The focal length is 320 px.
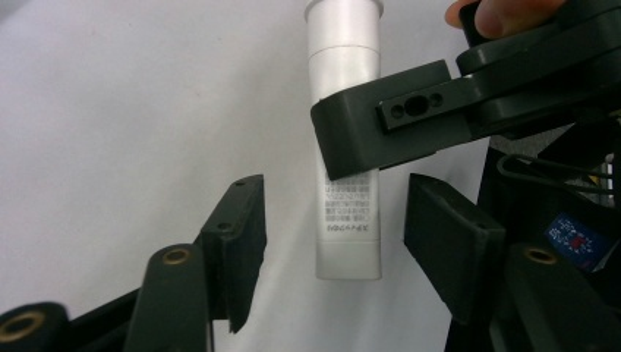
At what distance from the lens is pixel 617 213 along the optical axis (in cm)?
27.2

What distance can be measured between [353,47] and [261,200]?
0.07 m

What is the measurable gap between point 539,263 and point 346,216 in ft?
0.16

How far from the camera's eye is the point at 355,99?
69 millimetres

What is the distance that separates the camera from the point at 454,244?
0.09 meters

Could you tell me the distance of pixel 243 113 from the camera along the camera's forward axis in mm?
194

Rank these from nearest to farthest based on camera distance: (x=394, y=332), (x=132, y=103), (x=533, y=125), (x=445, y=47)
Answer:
1. (x=533, y=125)
2. (x=394, y=332)
3. (x=132, y=103)
4. (x=445, y=47)

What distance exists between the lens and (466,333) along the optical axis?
0.17 metres

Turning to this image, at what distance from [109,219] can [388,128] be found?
152mm

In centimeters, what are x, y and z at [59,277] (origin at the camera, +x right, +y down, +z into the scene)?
(-11.5, 4.6, 14.4)

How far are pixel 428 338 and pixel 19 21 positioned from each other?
29.6 cm

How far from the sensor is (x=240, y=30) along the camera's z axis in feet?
0.71

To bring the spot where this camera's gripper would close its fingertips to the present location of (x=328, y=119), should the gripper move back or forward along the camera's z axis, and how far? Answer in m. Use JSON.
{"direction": "back", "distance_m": 0.042}

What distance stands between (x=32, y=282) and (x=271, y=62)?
0.569ft

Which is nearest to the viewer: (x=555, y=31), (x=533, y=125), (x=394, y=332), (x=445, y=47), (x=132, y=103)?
(x=555, y=31)

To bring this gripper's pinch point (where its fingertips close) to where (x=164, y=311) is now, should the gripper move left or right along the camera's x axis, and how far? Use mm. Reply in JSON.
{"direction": "left", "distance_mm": 39}

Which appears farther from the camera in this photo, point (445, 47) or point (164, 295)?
point (445, 47)

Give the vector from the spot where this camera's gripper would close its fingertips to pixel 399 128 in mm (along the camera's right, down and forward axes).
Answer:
(9, -18, -46)

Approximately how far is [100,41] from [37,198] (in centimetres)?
10.2

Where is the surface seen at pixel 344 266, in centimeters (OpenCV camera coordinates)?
(0.8, 2.2, 7.6)

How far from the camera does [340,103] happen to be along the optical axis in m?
0.07

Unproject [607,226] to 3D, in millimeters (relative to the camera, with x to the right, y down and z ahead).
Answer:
(253, 43, 270)

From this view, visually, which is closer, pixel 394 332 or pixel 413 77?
pixel 413 77

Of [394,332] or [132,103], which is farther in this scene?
[132,103]

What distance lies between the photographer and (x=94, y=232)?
0.505 feet

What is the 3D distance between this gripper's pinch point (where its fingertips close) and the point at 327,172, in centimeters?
3.8

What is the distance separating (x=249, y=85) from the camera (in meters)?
0.20
